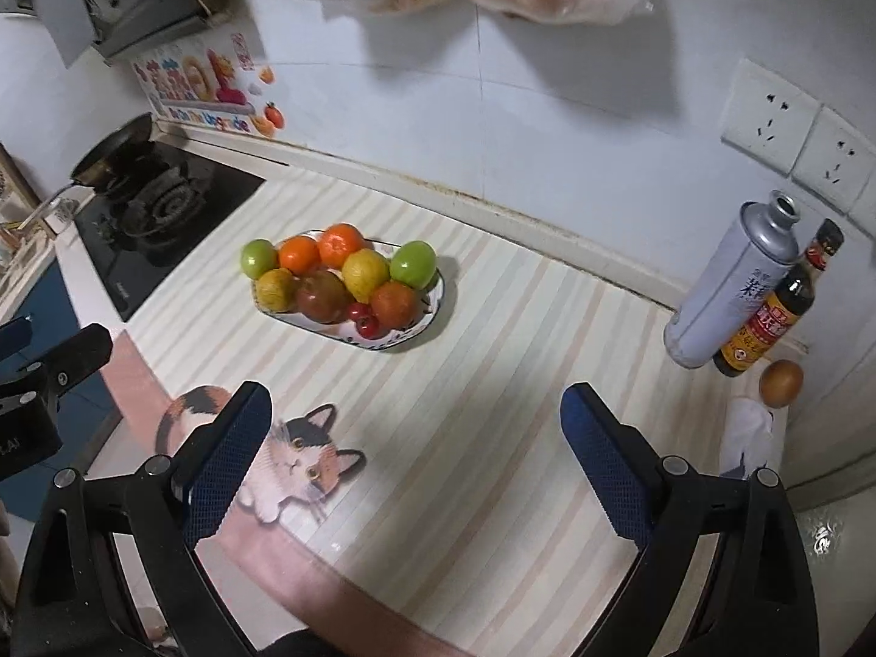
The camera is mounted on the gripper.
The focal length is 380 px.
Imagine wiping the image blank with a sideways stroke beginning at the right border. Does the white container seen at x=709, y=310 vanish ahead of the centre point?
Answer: yes
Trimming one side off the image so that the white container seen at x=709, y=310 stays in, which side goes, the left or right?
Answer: left
